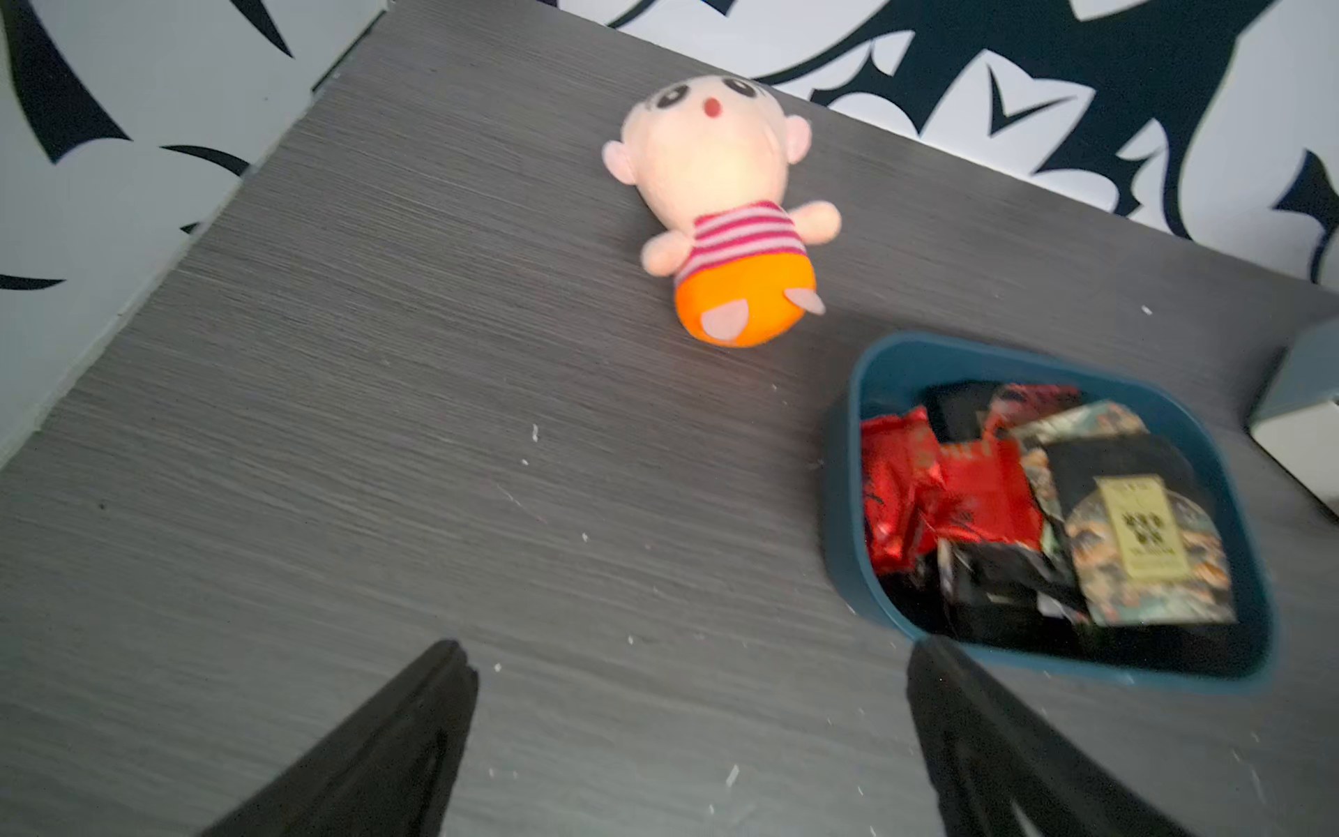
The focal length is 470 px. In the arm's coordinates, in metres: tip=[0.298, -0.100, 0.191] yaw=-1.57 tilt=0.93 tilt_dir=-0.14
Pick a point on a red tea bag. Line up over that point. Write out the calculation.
Red tea bag: at (899, 446)
Going straight down, the gripper lands at: (617, 655)
Offset right in the picture ~ 0.152 m
Offset up in the picture ~ 0.101 m
Picture right, in the arm's axes = (cos(yaw), sin(yaw)) = (cos(-1.57), sin(-1.57)) = (0.001, -1.000)
Picture up, in the arm's axes = (-sin(yaw), cos(yaw)) = (1.000, 0.001)
Move = offset right * picture right + offset up * picture up = 0.152 * (0.001, -1.000) + 0.101 * (1.000, 0.001) = (0.101, -0.152) m
Target = tip + move = (0.298, -0.100) + (0.101, -0.152) = (0.399, -0.252) m
Length of the move = sqrt(0.101**2 + (-0.152)**2) = 0.182 m
Lined up already (within 0.02 m)? 0.182 >= 0.02, so no
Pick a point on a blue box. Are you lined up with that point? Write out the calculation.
Blue box: at (1224, 658)
Going straight down, the gripper lands at: (617, 655)
Offset right in the picture ~ 0.307 m
Offset up in the picture ~ -0.003 m
Picture right, in the arm's axes = (cos(yaw), sin(yaw)) = (cos(-1.57), sin(-1.57)) = (0.001, -1.000)
Picture up, in the arm's axes = (-sin(yaw), cos(yaw)) = (1.000, 0.001)
Move = offset right * picture right + offset up * picture up = 0.307 * (0.001, -1.000) + (-0.003) * (1.000, 0.001) = (-0.003, -0.307) m
Target = tip + move = (0.298, -0.100) + (-0.003, -0.307) = (0.295, -0.407) m
Length of the move = sqrt((-0.003)**2 + (-0.307)**2) = 0.307 m
Lined up (within 0.02 m)? 0.307 >= 0.02, so no
